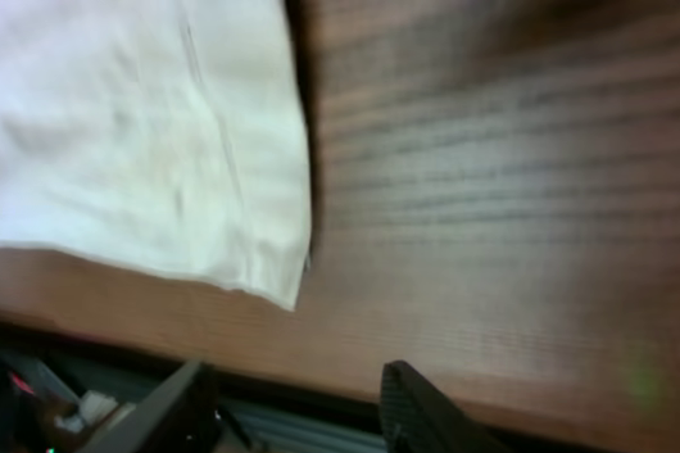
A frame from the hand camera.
Which way, and how far, should the hand shift sideways to be centered on the beige cloth seen at (99, 132)?
[A] left by 8.6 cm
[B] right by 8.6 cm
Answer:
[A]
How far ahead of the fingertips, in the direction they point, is the beige cloth seen at (99, 132)?
[A] 5.2 cm
[B] 2.5 cm
[C] 22.7 cm
[D] 10.9 cm
Answer:
[D]
